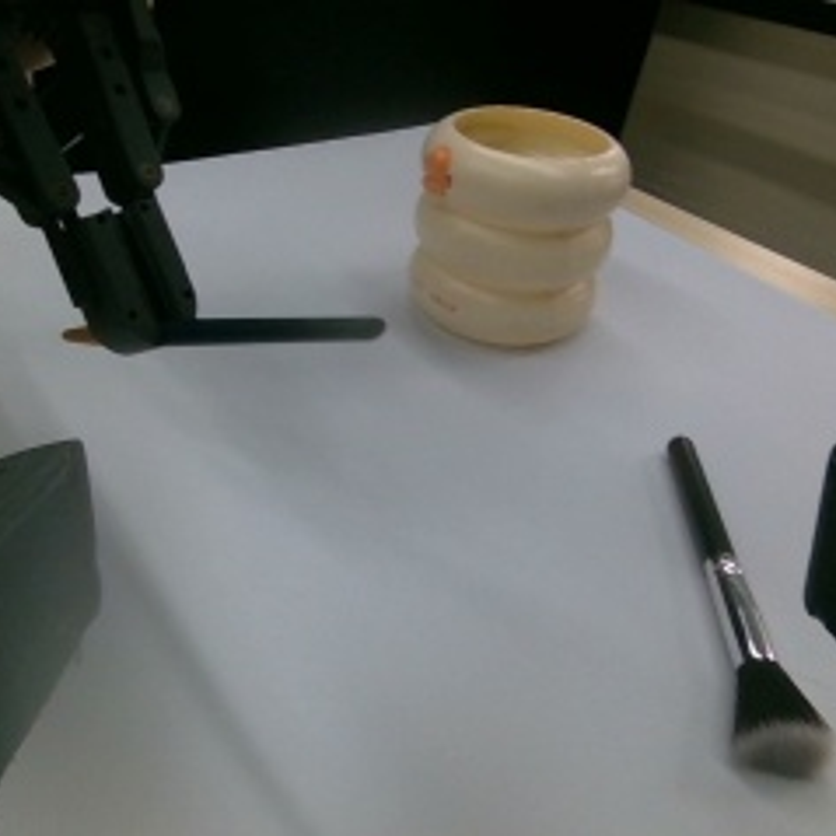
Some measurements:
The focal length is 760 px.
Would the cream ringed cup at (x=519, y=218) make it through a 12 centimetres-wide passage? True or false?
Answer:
True.
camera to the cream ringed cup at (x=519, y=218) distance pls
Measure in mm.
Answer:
349 millimetres.
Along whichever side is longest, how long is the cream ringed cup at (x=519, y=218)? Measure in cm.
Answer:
13.2 centimetres.
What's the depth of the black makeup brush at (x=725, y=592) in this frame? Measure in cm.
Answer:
26.4 centimetres.
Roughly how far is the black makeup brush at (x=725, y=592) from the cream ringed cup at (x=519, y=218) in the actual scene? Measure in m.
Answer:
0.184 metres.
